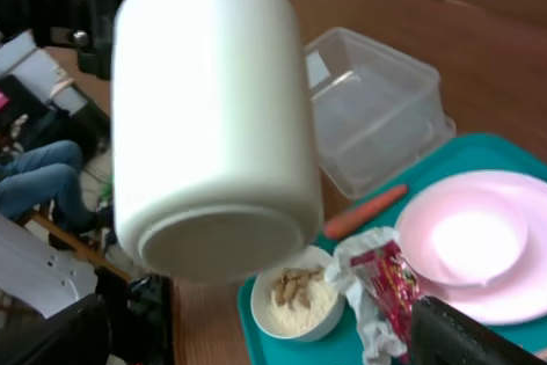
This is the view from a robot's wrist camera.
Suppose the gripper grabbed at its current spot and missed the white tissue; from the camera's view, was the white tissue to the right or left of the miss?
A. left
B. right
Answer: B. right
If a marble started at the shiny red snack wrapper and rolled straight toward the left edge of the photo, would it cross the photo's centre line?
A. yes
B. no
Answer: A. yes
